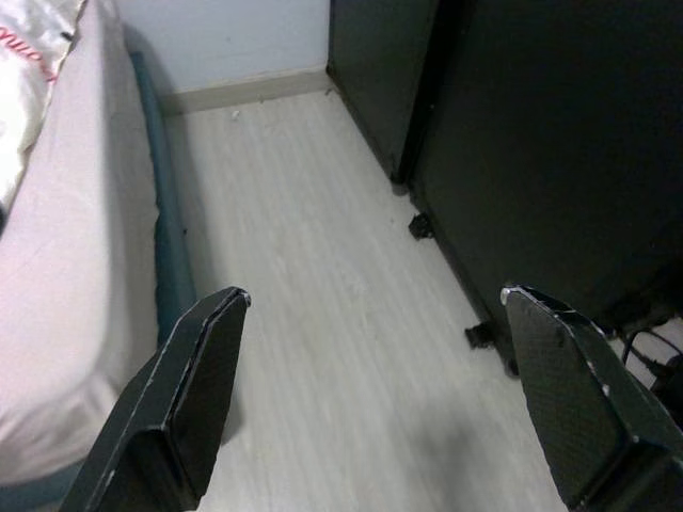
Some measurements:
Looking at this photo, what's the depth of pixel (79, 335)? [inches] 18.2
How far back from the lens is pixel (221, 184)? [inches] 42.9
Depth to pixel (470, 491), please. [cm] 73.5
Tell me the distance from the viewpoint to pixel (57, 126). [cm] 62.4
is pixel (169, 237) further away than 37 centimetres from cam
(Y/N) Y
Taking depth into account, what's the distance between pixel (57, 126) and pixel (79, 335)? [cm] 34.0
